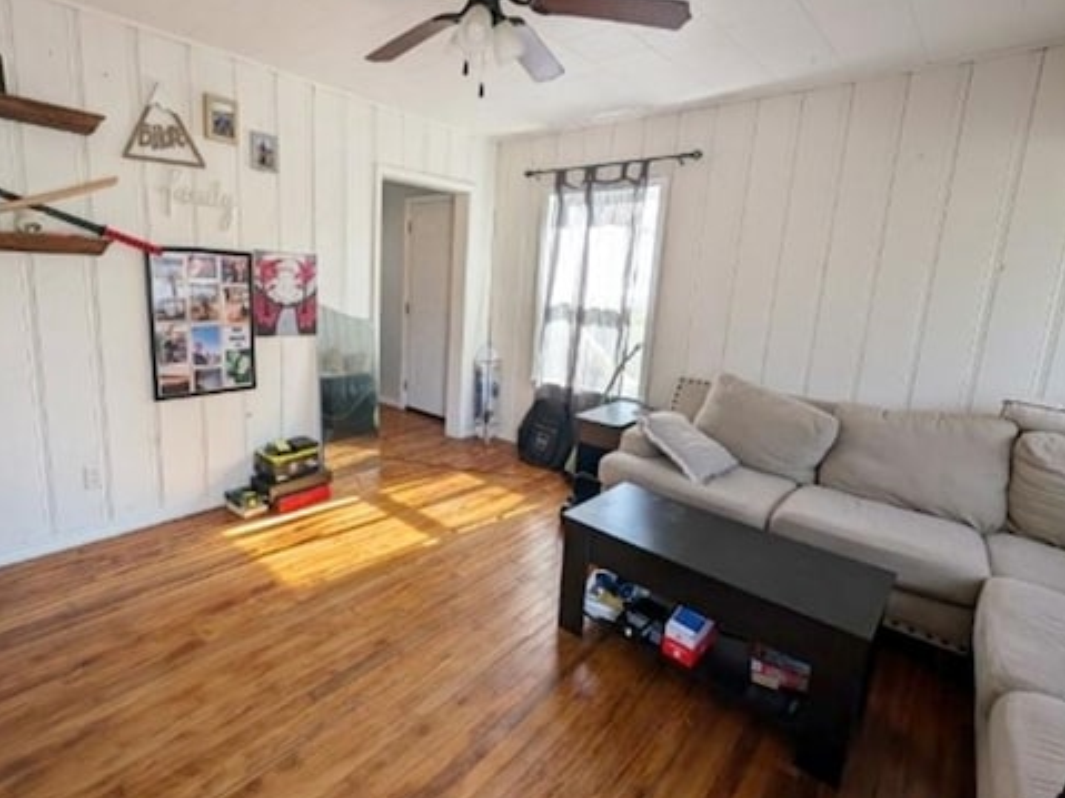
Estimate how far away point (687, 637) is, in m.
1.89
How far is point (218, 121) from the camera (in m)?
2.83
